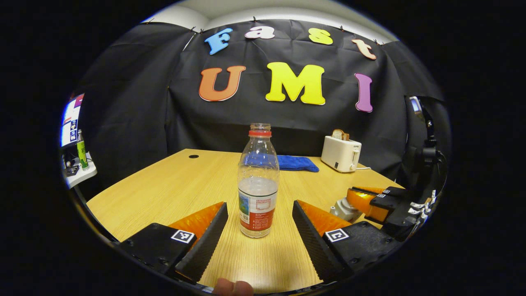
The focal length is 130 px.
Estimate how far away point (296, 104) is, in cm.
63.7
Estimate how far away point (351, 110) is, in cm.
62.0
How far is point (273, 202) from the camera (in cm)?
16.8
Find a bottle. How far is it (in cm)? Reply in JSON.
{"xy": [258, 167], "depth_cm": 15.3}
